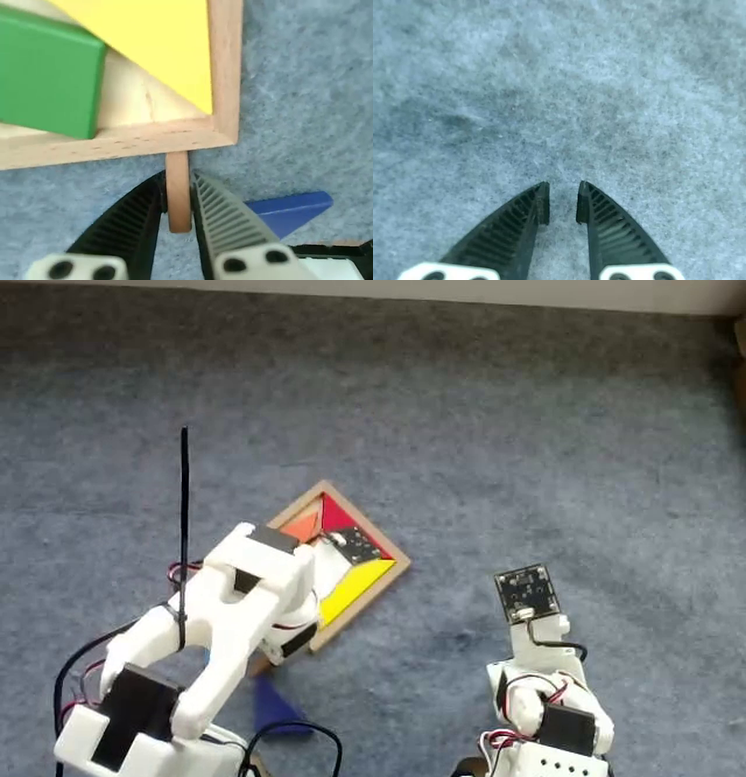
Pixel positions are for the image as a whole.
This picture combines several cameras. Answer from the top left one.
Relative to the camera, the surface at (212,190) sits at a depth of 4.3in.
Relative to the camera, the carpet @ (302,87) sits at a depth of 3.9in.
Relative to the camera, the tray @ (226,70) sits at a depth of 3.3in.
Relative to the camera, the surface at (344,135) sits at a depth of 4.5in.
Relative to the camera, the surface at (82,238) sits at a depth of 3.3in.
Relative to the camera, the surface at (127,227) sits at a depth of 3.6in.
